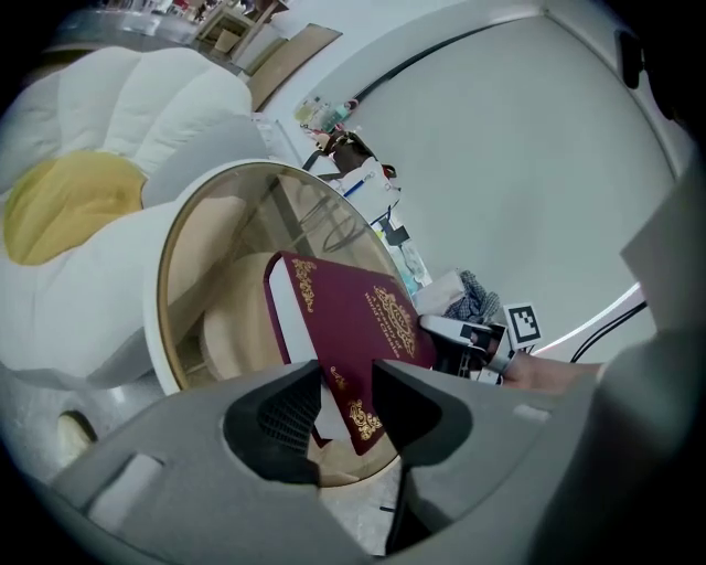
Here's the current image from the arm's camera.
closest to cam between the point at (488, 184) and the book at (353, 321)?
the book at (353, 321)
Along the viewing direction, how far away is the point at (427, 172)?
approx. 68.5 cm
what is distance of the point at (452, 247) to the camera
approx. 68.7 cm
